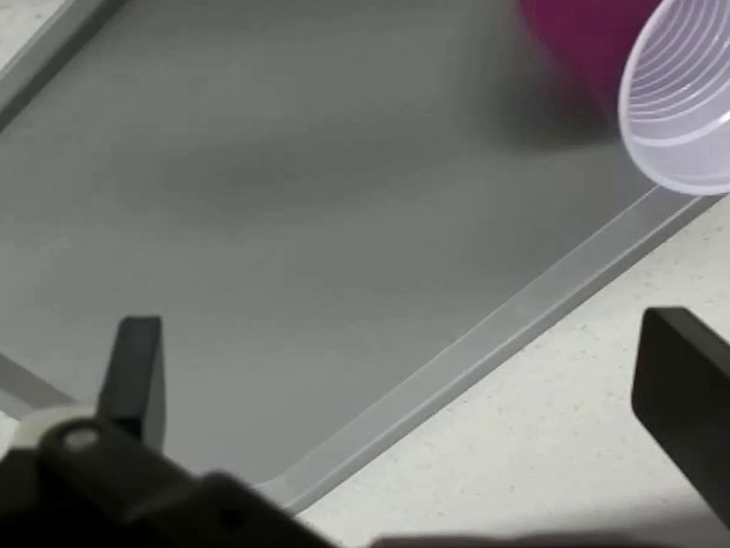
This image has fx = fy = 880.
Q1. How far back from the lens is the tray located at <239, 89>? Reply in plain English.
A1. Looks like 393 mm.

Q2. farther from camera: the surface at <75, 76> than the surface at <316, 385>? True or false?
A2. False

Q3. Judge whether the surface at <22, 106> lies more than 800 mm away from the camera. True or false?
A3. False

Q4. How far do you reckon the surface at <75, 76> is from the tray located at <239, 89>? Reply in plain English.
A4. I get 73 mm.

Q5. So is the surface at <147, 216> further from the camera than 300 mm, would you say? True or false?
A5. True

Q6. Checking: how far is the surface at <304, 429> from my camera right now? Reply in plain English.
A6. Roughly 524 mm.

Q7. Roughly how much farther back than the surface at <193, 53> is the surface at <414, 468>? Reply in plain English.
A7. 194 mm.

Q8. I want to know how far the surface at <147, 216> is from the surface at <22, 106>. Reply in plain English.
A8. Around 80 mm.

